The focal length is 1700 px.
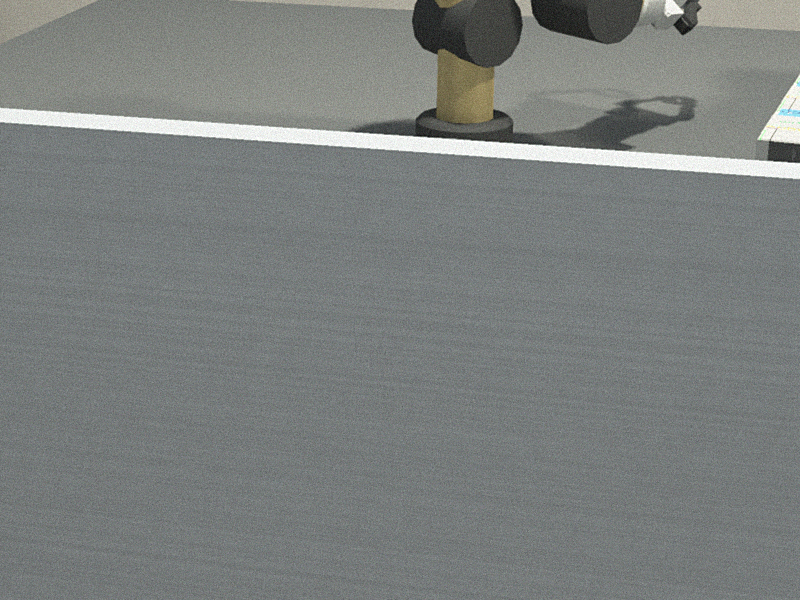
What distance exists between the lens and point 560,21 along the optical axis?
160.4 centimetres

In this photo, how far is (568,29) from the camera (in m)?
1.61

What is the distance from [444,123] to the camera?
1.63 metres

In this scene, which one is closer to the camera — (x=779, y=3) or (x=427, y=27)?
(x=427, y=27)

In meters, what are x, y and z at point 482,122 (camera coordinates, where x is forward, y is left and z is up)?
(1.635, -0.079, 0.170)

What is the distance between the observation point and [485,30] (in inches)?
62.61

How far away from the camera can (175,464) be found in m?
0.67

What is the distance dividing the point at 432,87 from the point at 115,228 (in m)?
1.31

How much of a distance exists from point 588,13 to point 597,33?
2.4cm

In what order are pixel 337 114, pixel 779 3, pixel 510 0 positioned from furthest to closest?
pixel 779 3, pixel 337 114, pixel 510 0

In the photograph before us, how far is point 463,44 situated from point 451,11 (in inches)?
1.36

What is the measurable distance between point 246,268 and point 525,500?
13.7cm

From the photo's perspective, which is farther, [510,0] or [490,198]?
[510,0]

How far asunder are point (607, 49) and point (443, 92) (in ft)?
1.85

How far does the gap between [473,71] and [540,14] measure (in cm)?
8.5

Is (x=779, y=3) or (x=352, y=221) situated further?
(x=779, y=3)

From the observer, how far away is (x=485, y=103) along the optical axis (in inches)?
64.25

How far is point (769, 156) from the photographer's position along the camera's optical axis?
896 millimetres

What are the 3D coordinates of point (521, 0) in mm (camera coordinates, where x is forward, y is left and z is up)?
(4165, -297, 732)

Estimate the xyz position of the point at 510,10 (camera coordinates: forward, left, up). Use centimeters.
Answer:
(160.3, -10.4, 27.2)

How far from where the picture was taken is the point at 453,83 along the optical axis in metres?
1.62

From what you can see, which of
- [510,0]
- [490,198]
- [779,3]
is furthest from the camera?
[779,3]

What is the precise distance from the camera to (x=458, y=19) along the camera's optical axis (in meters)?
1.58
